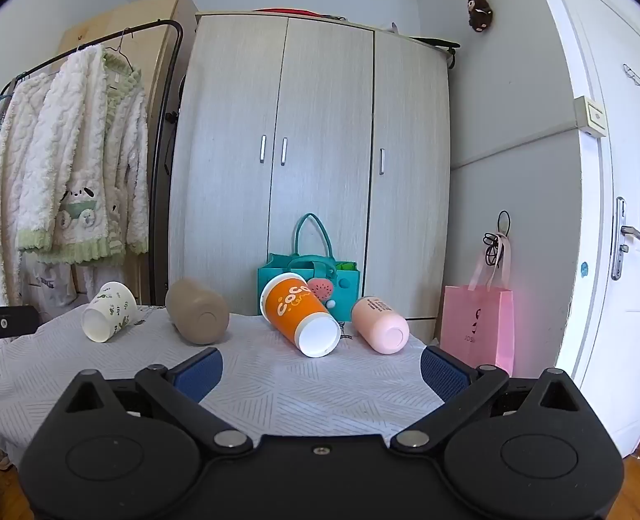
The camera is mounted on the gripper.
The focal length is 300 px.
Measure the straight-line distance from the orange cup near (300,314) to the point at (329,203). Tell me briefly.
That's roughly 29.2 inches.
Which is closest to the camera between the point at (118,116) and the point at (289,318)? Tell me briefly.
The point at (289,318) sits closer.
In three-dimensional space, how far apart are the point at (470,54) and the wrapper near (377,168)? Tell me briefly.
The camera can't see the wrapper from here.
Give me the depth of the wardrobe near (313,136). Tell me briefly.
Estimated at 41.1 inches.
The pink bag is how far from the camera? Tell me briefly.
Maybe 33.1 inches.
